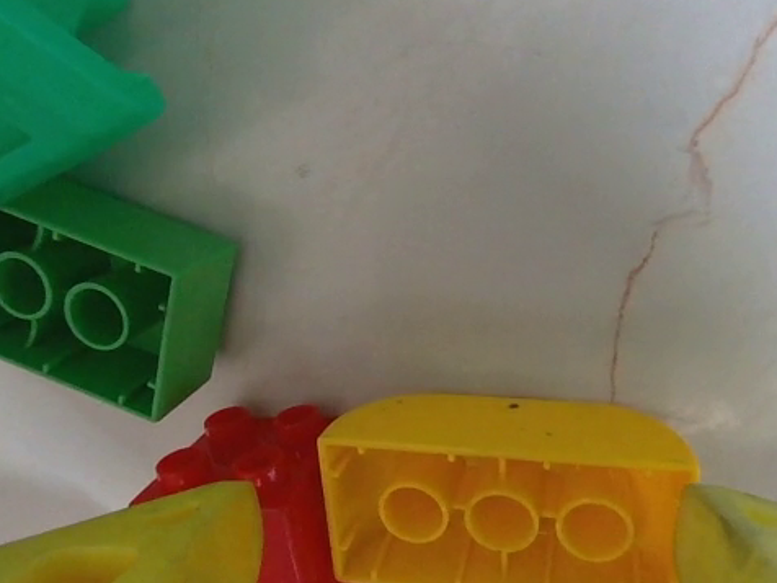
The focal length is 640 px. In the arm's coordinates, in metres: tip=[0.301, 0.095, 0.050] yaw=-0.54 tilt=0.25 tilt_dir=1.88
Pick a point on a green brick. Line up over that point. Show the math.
Green brick: at (77, 284)
Spot straight below the gripper: (489, 450)
Offset right in the image ≈ -0.074 m
Offset up in the image ≈ 0.027 m
Image right, in the arm's axes = (cos(yaw), sin(yaw)) = (cos(-0.54), sin(-0.54)) = (0.858, -0.514)
Image up, in the arm's axes = (-sin(yaw), cos(yaw)) = (0.514, 0.858)
Move = offset right × image right + offset up × image up = -0.074 × (0.858, -0.514) + 0.027 × (0.514, 0.858) = (-0.050, 0.061) m
Target = tip + move = (0.301, 0.095) + (-0.050, 0.061) = (0.251, 0.156) m
Distance to move = √((-0.050)² + 0.061²) = 0.079 m
Already lined up (within 0.02 m)? 0.079 ≥ 0.02, so no
